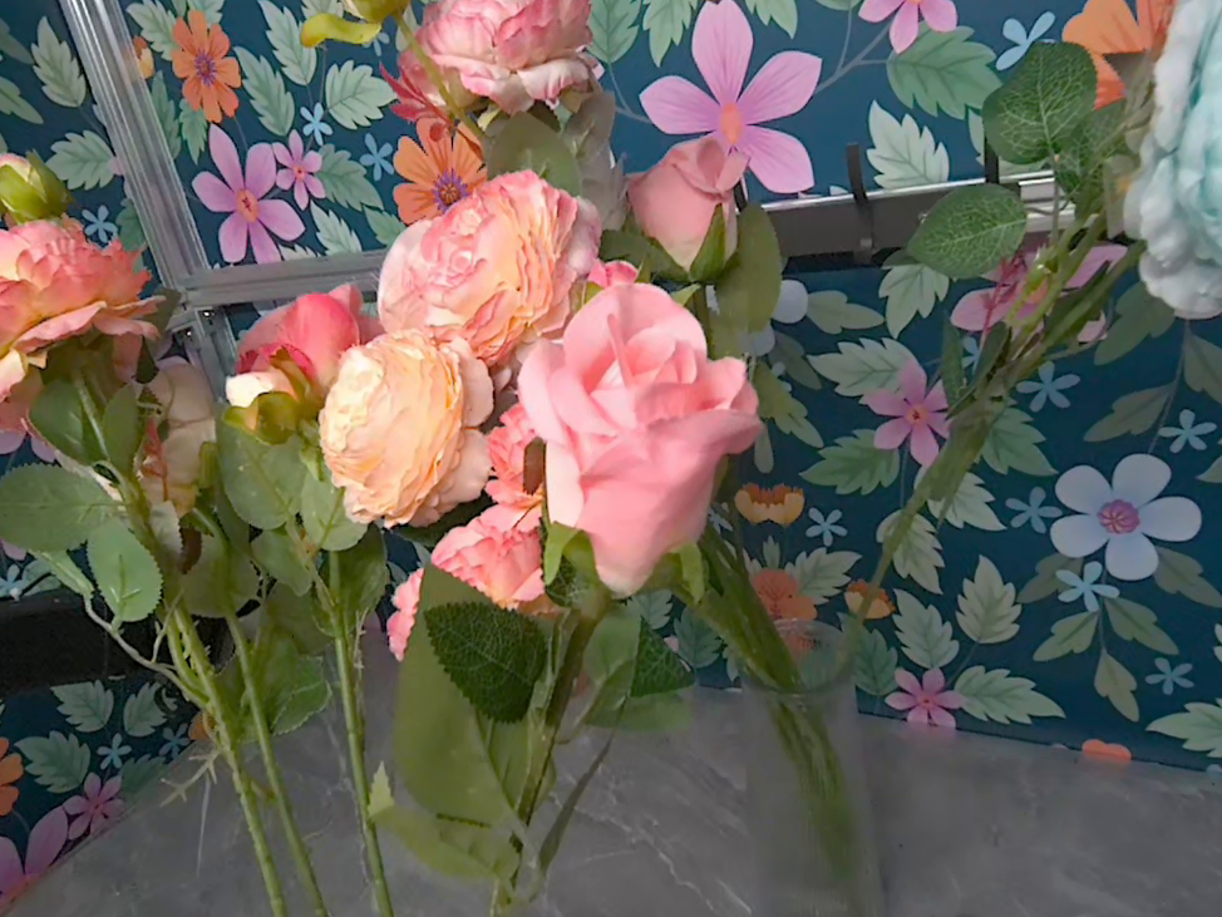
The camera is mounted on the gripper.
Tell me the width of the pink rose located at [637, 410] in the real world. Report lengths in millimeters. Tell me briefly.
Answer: Maybe 48mm.
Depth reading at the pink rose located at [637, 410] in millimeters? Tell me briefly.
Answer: The pink rose located at [637, 410] sits about 174mm away.
